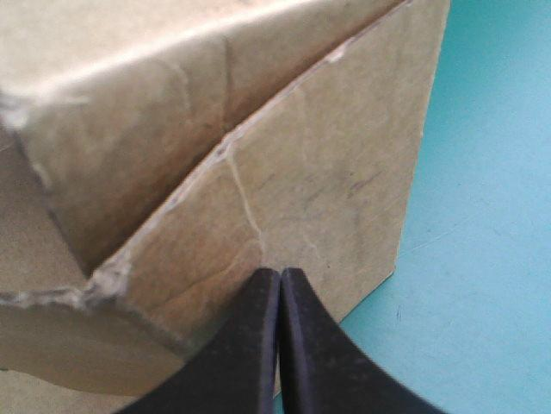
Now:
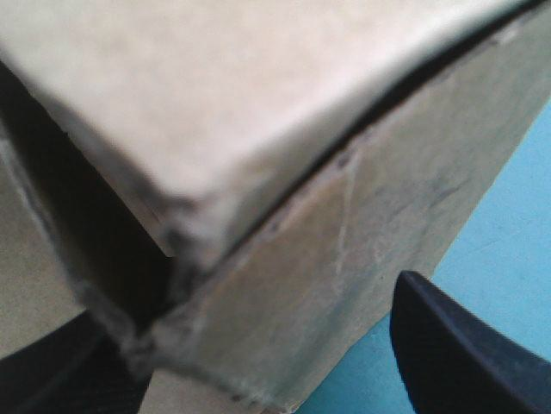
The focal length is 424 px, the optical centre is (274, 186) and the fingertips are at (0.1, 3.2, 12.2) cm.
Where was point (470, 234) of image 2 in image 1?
[412, 229]
